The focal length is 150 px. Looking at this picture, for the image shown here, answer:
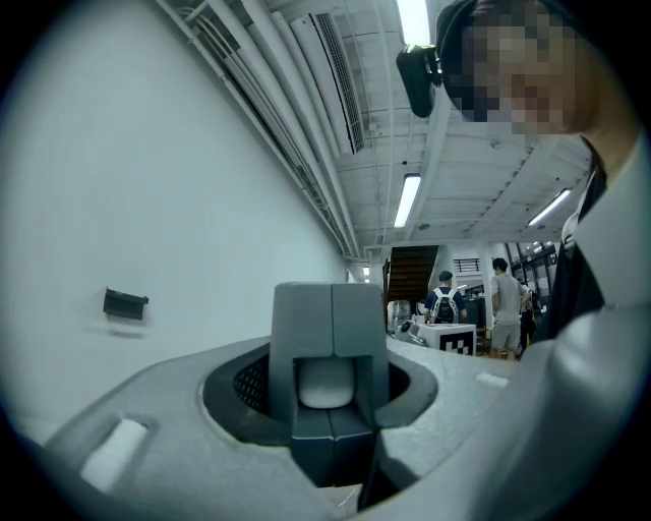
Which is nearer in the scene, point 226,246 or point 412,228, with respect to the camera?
point 226,246

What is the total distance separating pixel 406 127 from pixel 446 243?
2.990 meters

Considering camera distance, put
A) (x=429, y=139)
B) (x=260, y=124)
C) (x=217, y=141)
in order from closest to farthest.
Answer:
(x=217, y=141), (x=260, y=124), (x=429, y=139)

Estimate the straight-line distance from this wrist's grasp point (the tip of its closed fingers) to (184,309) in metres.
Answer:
0.875

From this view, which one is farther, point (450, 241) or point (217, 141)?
point (450, 241)

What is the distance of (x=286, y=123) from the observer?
1.069m

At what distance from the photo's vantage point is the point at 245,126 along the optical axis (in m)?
0.977

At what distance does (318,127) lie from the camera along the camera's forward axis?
1.093 m

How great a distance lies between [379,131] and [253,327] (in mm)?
2242

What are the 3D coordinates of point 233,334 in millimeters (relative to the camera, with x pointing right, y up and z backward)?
(-581, -513, -871)

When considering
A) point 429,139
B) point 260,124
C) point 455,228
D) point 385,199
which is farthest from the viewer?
point 455,228

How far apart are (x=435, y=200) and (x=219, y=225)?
9.845 feet

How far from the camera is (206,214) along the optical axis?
756mm

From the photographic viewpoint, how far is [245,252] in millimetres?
1050

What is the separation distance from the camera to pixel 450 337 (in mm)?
133

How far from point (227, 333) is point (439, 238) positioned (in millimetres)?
4284

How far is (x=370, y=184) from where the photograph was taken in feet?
6.914

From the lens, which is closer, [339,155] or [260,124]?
[260,124]

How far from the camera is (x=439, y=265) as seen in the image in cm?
348.0

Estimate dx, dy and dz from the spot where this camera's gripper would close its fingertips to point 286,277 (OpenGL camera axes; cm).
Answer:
(-37.2, -15.8, -145.2)

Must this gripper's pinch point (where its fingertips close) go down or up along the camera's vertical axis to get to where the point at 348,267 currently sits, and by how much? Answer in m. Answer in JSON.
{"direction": "down", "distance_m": 0.241}

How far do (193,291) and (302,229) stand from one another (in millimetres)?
1493

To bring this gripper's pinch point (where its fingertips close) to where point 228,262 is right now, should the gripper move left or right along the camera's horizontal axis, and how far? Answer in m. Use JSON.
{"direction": "left", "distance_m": 0.606}

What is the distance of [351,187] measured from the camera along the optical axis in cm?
221.1

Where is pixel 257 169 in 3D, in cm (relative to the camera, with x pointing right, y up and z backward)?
(-55.1, 76.2, -117.3)

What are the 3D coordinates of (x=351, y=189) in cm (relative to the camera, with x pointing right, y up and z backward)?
(46.9, 105.0, -225.6)

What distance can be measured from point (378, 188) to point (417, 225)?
1316 millimetres
